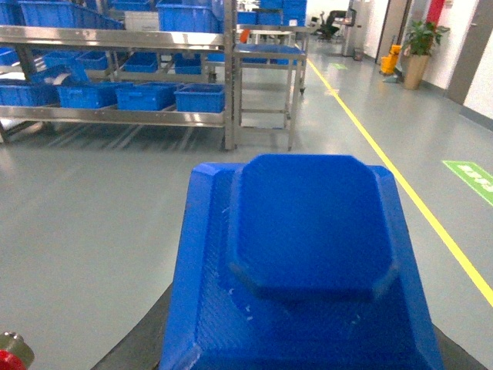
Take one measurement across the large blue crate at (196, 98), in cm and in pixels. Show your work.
Real size ≈ 35.9 cm
Opposite edges: (176, 98), (224, 98)
Size in pixels = 224 − 176 = 48 px
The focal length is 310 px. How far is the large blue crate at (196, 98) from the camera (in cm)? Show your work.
Distance = focal length × real size / size in pixels = 310 × 35.9 / 48 = 231.9 cm
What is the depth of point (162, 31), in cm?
203.0
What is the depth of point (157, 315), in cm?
7.0
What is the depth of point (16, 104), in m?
2.315
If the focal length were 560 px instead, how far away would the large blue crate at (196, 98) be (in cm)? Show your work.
Distance = focal length × real size / size in pixels = 560 × 35.9 / 48 = 418.8 cm
